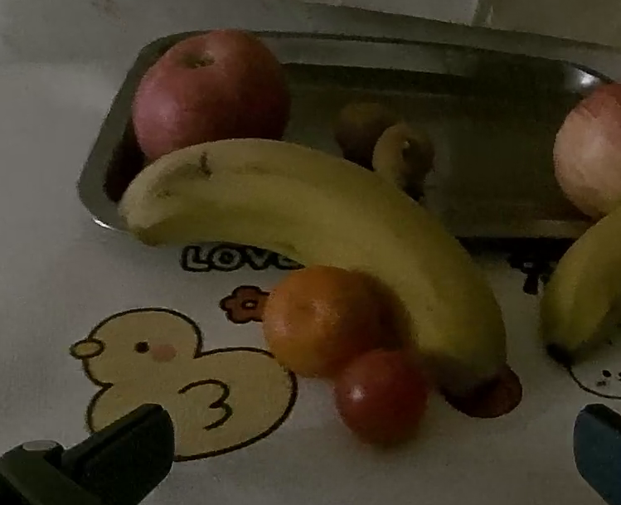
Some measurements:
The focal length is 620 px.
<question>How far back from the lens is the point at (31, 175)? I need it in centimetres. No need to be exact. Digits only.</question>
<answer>27</answer>
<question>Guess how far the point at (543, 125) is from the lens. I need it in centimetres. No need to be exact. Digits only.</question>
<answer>35</answer>
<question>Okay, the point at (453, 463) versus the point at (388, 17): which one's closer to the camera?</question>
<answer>point at (453, 463)</answer>
